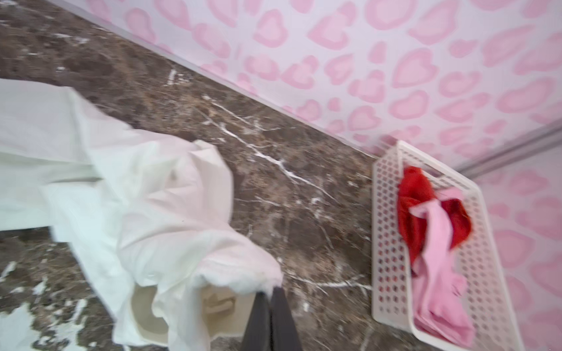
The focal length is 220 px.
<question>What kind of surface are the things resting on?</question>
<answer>They are on a dark brown, marble-patterned surface with white veins.</answer>
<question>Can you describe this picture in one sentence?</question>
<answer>A dark gripper is at a crumpled white garment on a brown marble-patterned surface, with a white basket of red and pink cloth nearby and a pink heart pattern behind.</answer>
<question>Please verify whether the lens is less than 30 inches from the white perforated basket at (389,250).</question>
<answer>yep</answer>
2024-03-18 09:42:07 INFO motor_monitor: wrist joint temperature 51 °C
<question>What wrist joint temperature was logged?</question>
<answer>The logged wrist joint temperature was 51 °C.</answer>
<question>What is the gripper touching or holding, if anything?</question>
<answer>It appears to be gripping the edge of a piece of white fabric.</answer>
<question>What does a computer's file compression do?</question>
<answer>It makes files take up less storage space by encoding their data more efficiently.</answer>
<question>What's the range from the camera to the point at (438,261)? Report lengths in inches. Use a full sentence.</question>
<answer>The z-distance from the camera to the point at (438,261) is 13.9 inches.</answer>
